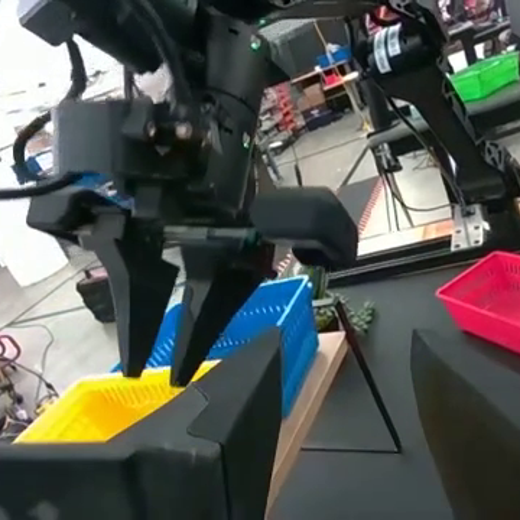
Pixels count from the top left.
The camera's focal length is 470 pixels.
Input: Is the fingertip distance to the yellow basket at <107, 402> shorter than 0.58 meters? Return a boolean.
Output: true
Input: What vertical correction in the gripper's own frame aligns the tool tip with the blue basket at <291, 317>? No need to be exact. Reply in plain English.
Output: The TCP, moving up or down in gripper coordinates to center on the blue basket at <291, 317>, needs to go 0.10 meters down.
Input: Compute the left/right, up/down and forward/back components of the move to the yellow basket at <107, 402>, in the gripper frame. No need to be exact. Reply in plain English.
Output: The TCP reaches the yellow basket at <107, 402> after a tool-frame translation of 0.16 meters to the left, 0.16 meters down and 0.20 meters forward.
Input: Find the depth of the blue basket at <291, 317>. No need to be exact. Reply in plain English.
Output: The estimated depth of the blue basket at <291, 317> from the camera is 0.35 meters.
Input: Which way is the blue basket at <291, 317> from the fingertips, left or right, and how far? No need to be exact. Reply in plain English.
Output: Laterally, the blue basket at <291, 317> lies away from the gripper tips by 0.02 meters to the left.
